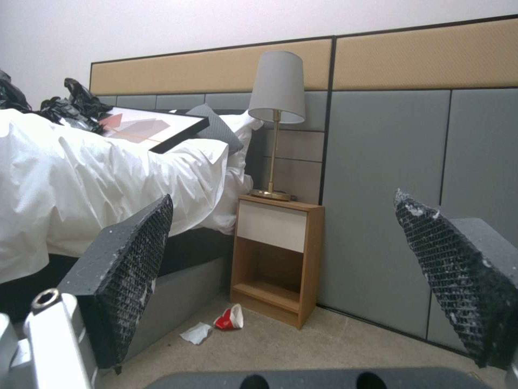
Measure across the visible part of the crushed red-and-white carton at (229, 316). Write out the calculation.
True size ≈ 11.9 cm
Endpoints: (216, 319), (242, 315)
Size in the image = √((242 - 216)² + (319 - 315)²) = 26 px
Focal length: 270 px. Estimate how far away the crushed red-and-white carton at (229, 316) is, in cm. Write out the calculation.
Depth = focal length · true size / size in the image = 270 · 11.9 / 26 = 123.6 cm
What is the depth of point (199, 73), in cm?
190.9
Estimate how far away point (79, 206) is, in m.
0.652
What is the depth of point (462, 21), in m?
1.224
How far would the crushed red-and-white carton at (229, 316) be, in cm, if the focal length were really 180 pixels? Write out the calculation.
Depth = focal length · true size / size in the image = 180 · 11.9 / 26 = 82.4 cm
